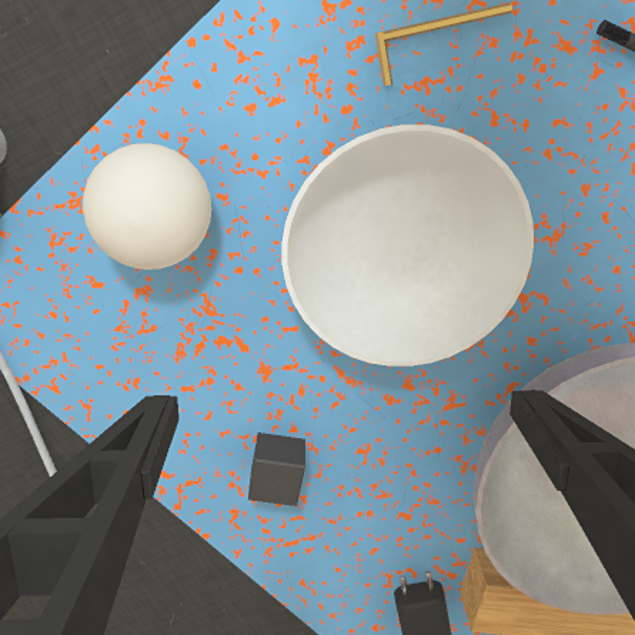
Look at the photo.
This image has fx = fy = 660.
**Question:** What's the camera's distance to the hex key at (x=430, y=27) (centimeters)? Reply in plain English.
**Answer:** 34.9 centimetres.

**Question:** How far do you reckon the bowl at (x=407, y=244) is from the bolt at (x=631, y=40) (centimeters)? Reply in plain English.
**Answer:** Somewhere around 16.0 centimetres.

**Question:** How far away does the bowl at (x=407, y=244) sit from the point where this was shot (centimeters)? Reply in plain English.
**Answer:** Roughly 39.7 centimetres from the viewpoint.

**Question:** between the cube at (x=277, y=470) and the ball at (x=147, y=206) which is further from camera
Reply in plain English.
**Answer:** The farther one is the cube.

